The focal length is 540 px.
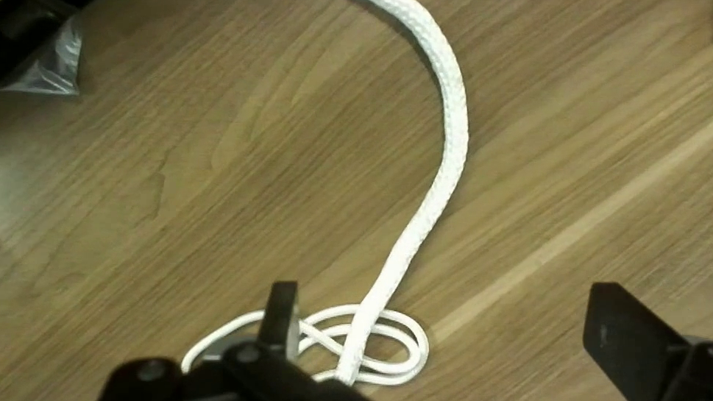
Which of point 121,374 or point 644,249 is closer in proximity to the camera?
point 121,374

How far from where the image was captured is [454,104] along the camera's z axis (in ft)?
1.05

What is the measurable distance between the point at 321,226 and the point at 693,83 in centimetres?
24.2

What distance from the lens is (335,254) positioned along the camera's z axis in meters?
0.34

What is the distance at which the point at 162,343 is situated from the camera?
341 mm

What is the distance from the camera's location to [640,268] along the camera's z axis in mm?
352

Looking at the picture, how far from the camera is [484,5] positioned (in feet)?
1.06

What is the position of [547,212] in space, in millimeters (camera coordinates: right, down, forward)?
(120, 8, 344)

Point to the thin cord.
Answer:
[419,346]

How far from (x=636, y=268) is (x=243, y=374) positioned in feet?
1.05

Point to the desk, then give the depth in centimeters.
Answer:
[201,193], 32.9 centimeters

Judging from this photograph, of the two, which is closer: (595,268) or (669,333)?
(669,333)

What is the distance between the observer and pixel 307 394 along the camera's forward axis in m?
0.09

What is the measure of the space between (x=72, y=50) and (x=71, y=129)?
0.04 meters

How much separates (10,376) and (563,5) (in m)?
0.41

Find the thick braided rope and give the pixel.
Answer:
(450, 126)

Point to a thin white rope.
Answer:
(388,379)

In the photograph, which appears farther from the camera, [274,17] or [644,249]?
[644,249]

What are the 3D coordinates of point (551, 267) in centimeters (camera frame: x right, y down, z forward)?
(12.5, 4.3, 34.9)

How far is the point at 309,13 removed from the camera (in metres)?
0.32

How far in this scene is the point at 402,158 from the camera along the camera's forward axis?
13.10 inches
